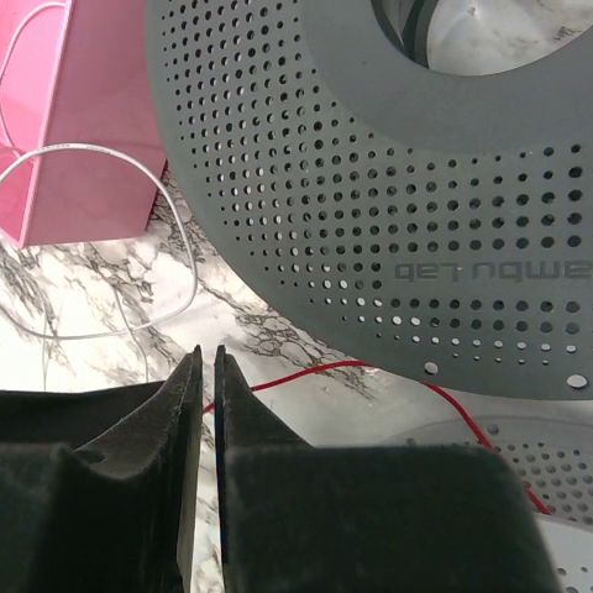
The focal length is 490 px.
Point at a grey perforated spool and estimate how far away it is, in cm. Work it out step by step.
Location: (421, 215)
Edges: (384, 33), (384, 367)
Size in the image = 367 - 33 = 334 px
Actual size ≈ 8.1 cm
Distance = focal length · actual size / size in the image = 490 · 8.1 / 334 = 11.9 cm
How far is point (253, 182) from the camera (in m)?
0.139
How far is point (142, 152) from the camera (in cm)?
22.0
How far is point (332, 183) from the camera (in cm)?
12.6
